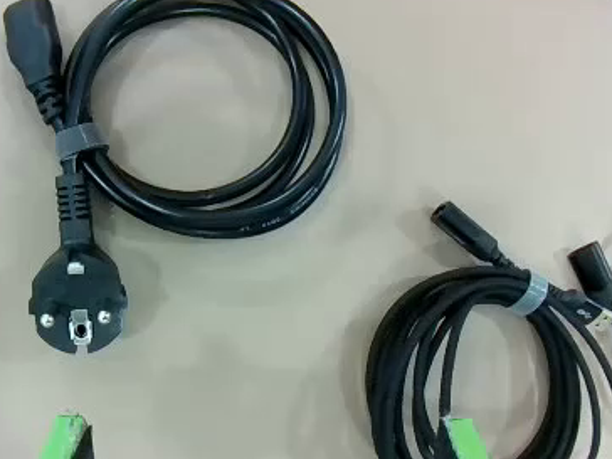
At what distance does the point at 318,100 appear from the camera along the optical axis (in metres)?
0.280

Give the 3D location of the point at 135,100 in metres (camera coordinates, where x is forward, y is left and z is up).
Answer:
(0.259, 0.075, 0.058)

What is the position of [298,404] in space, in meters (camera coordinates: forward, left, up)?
(0.254, 0.003, -0.075)

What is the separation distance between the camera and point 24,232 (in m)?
0.236

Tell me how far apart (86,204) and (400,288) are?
0.468 feet

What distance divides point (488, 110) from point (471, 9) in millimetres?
61

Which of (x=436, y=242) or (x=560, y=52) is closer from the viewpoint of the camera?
(x=436, y=242)

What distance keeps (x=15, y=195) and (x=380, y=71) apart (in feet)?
0.592

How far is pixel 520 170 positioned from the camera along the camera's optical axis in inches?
12.07

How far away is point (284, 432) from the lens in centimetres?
25.0

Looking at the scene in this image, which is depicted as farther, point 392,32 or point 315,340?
point 392,32

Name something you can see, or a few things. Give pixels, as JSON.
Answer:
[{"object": "larger power cable", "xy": [325, 105]}]

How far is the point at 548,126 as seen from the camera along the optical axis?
0.318m

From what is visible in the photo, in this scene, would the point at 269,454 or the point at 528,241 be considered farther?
the point at 528,241

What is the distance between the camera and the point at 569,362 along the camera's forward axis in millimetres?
280

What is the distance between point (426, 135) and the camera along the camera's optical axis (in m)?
0.294

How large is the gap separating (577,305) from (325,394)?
0.133m

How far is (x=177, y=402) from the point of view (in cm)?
24.1
